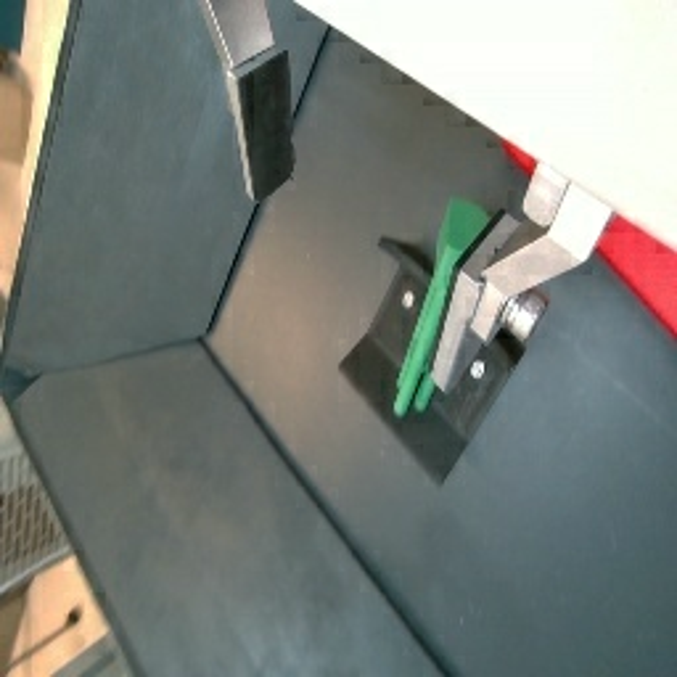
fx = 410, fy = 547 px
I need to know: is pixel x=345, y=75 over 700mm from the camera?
No
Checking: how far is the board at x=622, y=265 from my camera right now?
About 260mm
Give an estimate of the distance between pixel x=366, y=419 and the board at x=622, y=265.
About 235mm
